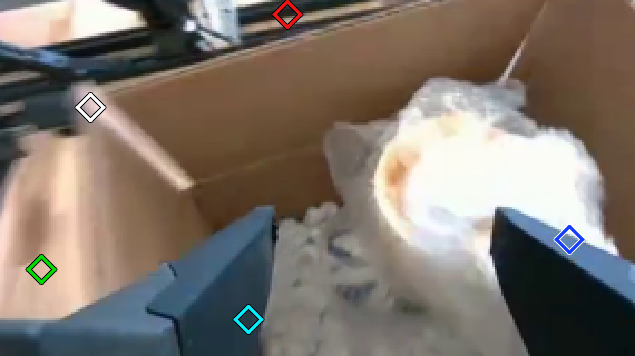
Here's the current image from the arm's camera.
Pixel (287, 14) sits 0.557 m from the camera.
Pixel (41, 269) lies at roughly 0.469 m from the camera.
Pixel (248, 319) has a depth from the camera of 0.088 m.
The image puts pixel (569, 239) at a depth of 0.083 m.
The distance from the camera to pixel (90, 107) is 0.227 m.
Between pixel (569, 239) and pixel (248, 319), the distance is 0.064 m.
